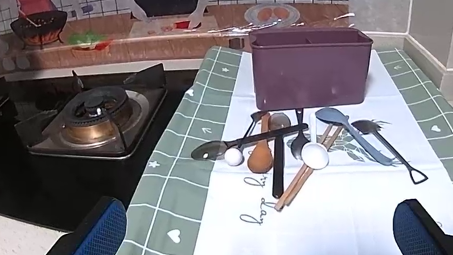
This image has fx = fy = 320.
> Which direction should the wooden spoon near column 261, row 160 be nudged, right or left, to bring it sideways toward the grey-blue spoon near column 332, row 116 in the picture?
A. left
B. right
B. right
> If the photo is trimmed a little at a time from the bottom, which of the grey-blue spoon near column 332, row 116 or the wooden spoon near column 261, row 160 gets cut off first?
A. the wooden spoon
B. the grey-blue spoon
A. the wooden spoon
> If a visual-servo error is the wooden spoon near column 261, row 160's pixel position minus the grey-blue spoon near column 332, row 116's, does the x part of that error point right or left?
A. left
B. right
A. left
